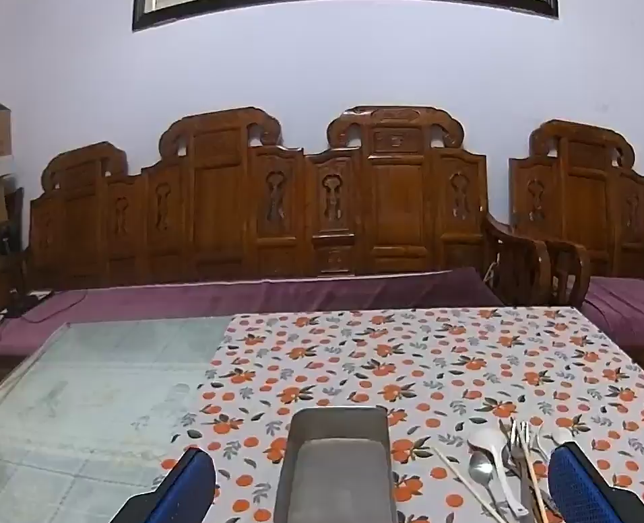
Judging by depth only, is point (x=326, y=412) nearer to the viewer than point (x=432, y=54)?
A: No B: Yes
=> B
Judging by depth only, is point (x=172, y=42) nearer to the viewer than point (x=349, y=414)?
A: Yes B: No
=> B
Judging by depth only, is point (x=54, y=236) nearer to the viewer than point (x=550, y=499)?
A: No B: Yes
=> A
